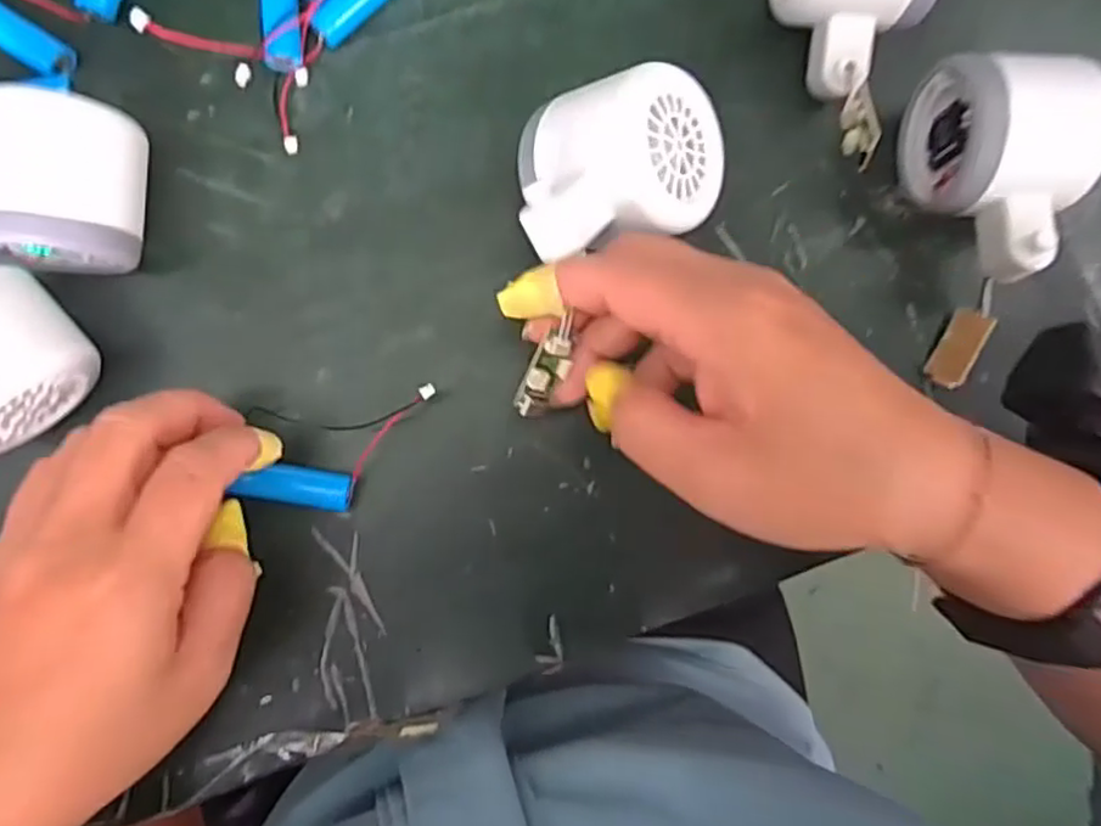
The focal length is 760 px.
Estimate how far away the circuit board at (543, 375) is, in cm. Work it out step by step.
Opposite edges: (568, 321), (524, 417)
Real span ≈ 3.7 cm
Apparent span = sqrt((568 - 524)^2 + (417 - 321)^2) = 106 px
Distance from the camera = focal length * real span / apparent span = 760 * 3.7 / 106 = 26.5 cm
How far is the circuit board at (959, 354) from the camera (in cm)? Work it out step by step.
Opposite edges: (978, 310), (937, 387)
Real span ≈ 3.6 cm
Apparent span = sqrt((978 - 937)^2 + (387 - 310)^2) = 87 px
Distance from the camera = focal length * real span / apparent span = 760 * 3.6 / 87 = 31.4 cm
